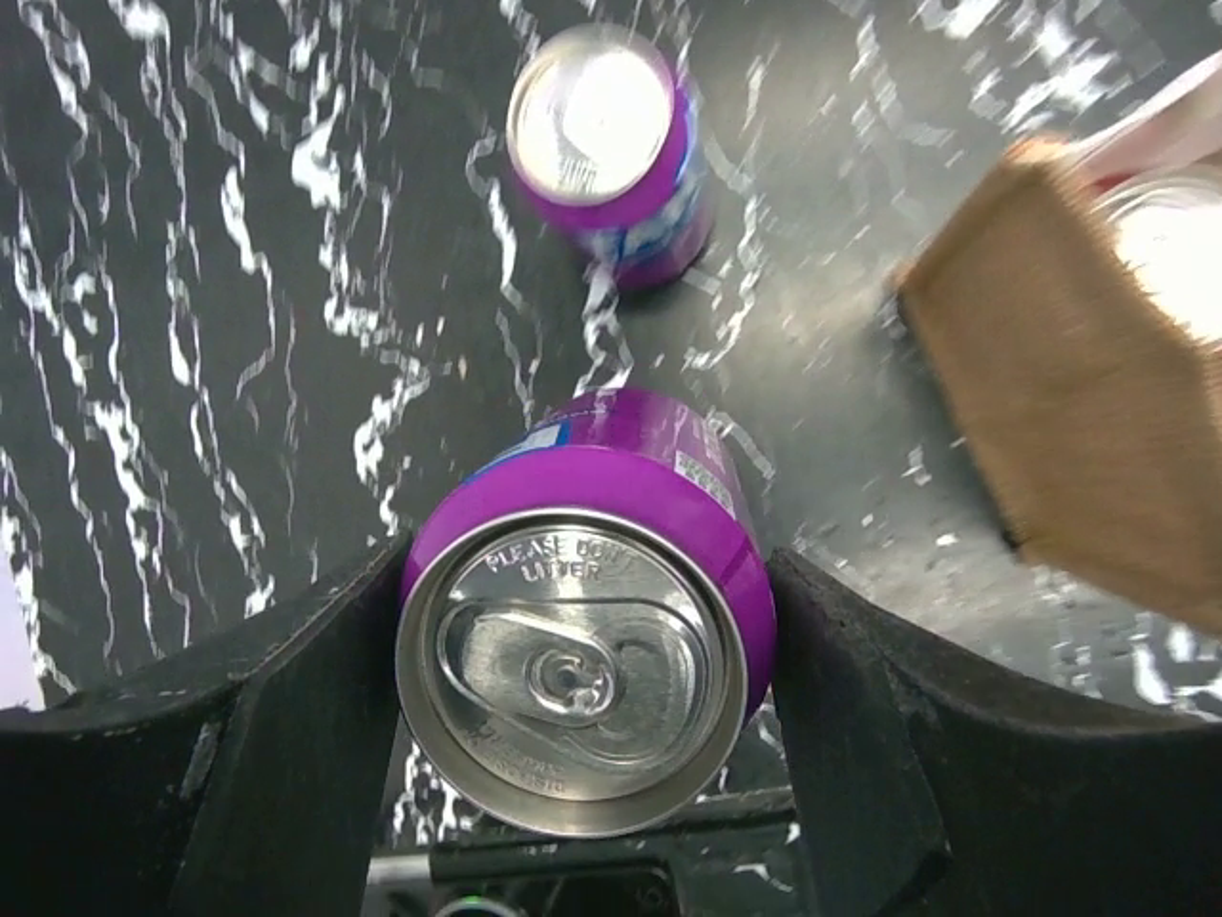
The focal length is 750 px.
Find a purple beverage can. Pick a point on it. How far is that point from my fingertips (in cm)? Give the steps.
Where the fingertips would meet: pixel (588, 559), depth ≈ 14.9 cm
Purple beverage can: pixel (583, 654), depth ≈ 11.0 cm
Ahead = object depth − fingertip depth = 11.0 − 14.9 = -3.9 cm
Right of the fingertips ≈ 0.0 cm
Down from the fingertips ≈ 0.9 cm
Total distance = √(ahead² + right² + down²) = √((-3.9)² + 0.0² + 0.9²) = 4.0 cm
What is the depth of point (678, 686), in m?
0.110
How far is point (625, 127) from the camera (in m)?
0.235
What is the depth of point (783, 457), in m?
0.340
